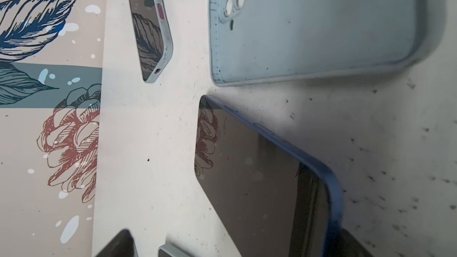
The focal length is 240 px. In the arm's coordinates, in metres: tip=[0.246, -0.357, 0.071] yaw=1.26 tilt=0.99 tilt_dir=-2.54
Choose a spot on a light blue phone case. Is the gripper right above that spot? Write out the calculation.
Light blue phone case: at (342, 11)
Spot straight below the gripper: (288, 216)
Gap right in the image ≈ 0.021 m
Gap up in the image ≈ 0.093 m
Image right, in the arm's axes = (cos(yaw), sin(yaw)) = (cos(1.26), sin(1.26)) = (0.306, 0.952)
Image up, in the arm's axes = (-sin(yaw), cos(yaw)) = (-0.952, 0.306)
Move = gap right · image right + gap up · image up = 0.021 · (0.306, 0.952) + 0.093 · (-0.952, 0.306) = (-0.082, 0.048) m
Goal = tip + move = (0.246, -0.357) + (-0.082, 0.048) = (0.164, -0.309) m
Distance to move = √((-0.082)² + 0.048²) = 0.095 m
Lined up (within 0.02 m)? 0.095 ≥ 0.02, so no
